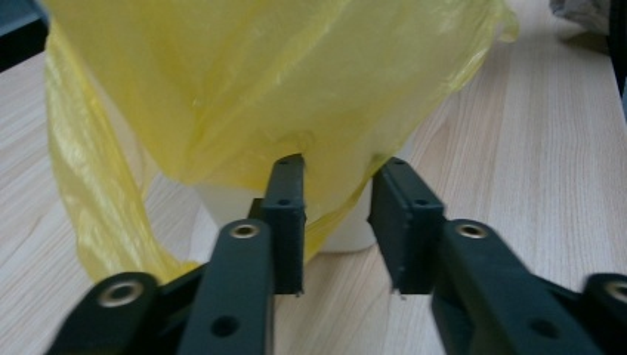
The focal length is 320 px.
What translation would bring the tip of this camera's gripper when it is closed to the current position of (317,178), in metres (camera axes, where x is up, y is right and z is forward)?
(0.007, -0.008, 0.001)

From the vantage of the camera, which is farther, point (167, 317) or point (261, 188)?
point (261, 188)

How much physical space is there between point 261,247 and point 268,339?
0.068 ft

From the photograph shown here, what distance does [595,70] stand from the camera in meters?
0.284

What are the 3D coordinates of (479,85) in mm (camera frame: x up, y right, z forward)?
(82, 147, 283)

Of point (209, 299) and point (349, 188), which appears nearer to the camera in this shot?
point (209, 299)

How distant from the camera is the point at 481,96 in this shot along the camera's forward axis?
0.892ft

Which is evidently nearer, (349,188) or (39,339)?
(349,188)

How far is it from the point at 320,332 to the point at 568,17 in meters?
0.382

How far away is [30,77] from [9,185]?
18.1 cm

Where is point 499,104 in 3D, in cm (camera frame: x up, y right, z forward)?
(6.1, 15.3, 26.3)

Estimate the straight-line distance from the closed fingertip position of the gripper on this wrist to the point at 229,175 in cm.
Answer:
4.4

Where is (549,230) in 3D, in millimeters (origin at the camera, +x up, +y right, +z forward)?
(-30, 136, 184)

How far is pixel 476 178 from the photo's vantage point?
0.700ft

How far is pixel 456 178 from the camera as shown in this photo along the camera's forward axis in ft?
0.705

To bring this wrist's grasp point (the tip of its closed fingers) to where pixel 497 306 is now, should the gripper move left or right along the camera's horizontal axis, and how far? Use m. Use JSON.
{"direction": "right", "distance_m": 0.021}

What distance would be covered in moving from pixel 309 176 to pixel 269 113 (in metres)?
0.028

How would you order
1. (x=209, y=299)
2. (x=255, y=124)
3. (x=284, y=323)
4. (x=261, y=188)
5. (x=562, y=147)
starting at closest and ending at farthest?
1. (x=209, y=299)
2. (x=255, y=124)
3. (x=261, y=188)
4. (x=284, y=323)
5. (x=562, y=147)

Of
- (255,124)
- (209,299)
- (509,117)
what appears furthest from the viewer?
(509,117)

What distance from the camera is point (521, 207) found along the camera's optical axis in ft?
0.642

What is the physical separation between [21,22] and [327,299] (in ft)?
6.868

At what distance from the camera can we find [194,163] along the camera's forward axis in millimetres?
118

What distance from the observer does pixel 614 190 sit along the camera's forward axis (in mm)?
199

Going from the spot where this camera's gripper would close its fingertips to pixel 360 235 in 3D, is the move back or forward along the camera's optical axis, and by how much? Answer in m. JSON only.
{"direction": "forward", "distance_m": 0.059}

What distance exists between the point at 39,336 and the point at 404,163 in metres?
0.201

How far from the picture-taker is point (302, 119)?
9.8cm

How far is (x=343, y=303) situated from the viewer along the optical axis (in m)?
0.165
